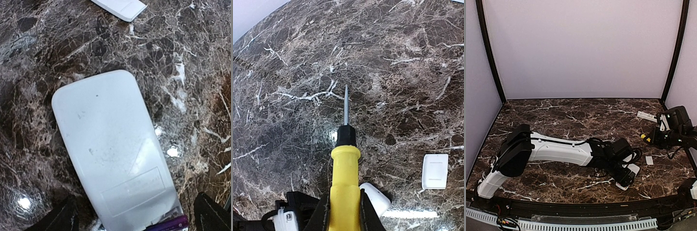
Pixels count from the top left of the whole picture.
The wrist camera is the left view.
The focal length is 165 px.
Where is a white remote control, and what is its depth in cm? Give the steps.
Pixel: (113, 154)
Edge pixels: (74, 168), (156, 138)
Apparent size = √((156 - 74)² + (168 - 138)²) = 87 px
Physical size ≈ 5.2 cm
Depth = focal length × physical size / apparent size = 165 × 5.2 / 87 = 9.9 cm
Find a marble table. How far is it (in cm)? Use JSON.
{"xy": [199, 72], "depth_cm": 14.0}
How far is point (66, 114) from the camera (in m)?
0.087
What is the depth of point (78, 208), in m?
0.096
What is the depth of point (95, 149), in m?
0.088
